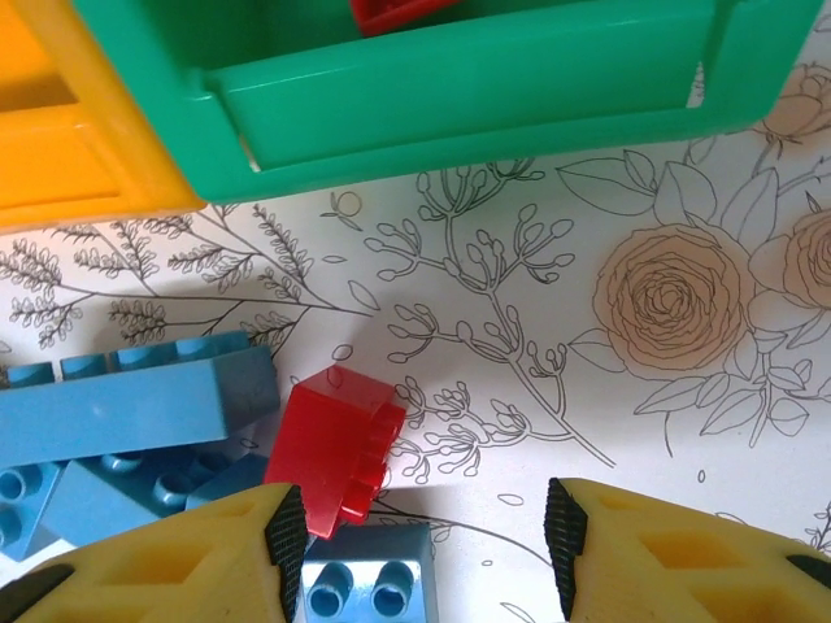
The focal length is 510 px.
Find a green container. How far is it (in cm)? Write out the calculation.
Location: (266, 96)
Opposite edges: (138, 101), (774, 101)
Size in the image = 774 − 138 = 636 px
True size ≈ 12.4 cm
Distance = focal length × true size / size in the image = 510 × 12.4 / 636 = 9.9 cm
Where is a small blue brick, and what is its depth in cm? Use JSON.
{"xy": [111, 493], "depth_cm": 12.1}
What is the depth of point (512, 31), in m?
0.090
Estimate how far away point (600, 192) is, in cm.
13.2
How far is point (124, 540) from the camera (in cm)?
6.8
